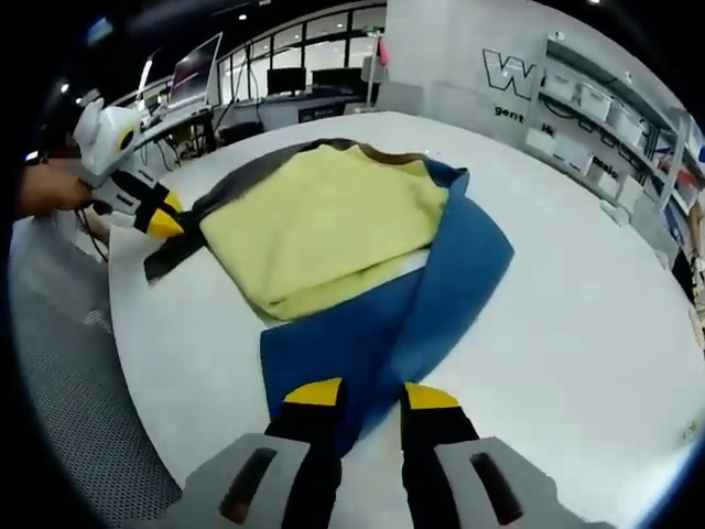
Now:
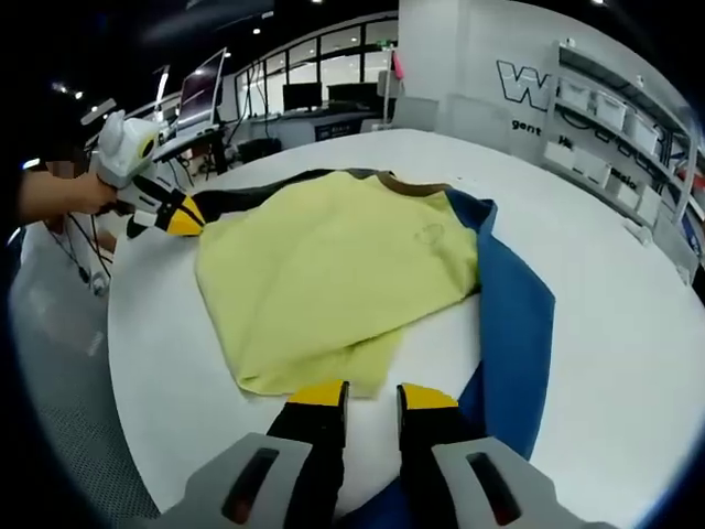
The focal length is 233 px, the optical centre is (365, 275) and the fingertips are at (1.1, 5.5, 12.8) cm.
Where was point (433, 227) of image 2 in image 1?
[412, 188]
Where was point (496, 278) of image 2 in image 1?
[458, 222]
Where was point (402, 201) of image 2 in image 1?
[384, 169]
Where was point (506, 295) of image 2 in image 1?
[465, 236]
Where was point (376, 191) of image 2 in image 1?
[359, 161]
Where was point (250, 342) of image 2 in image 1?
[270, 275]
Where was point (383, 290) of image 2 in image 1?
[375, 231]
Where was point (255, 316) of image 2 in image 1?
[271, 255]
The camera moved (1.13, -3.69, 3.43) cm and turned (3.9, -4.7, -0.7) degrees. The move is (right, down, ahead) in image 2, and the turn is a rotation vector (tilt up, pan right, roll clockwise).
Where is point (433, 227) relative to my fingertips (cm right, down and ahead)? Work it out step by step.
Match in image 1: (412, 188)
Lens distortion: too large to triangulate
Estimated depth: about 24.6 cm
Right of the camera: about 7.4 cm
Down from the camera: about -5.3 cm
From the fingertips = (right, down, depth) - fingertips = (7.4, -5.3, 24.6) - (1.1, 5.5, 12.8) = (6.3, -10.8, 11.8) cm
Between the fingers? no
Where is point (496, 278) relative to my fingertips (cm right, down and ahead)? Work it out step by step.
Match in image 1: (458, 222)
Lens distortion: too large to triangulate
Estimated depth: about 17.0 cm
Right of the camera: about 10.7 cm
Down from the camera: about 0.2 cm
From the fingertips = (right, down, depth) - fingertips = (10.7, 0.2, 17.0) - (1.1, 5.5, 12.8) = (9.6, -5.3, 4.2) cm
Between the fingers? no
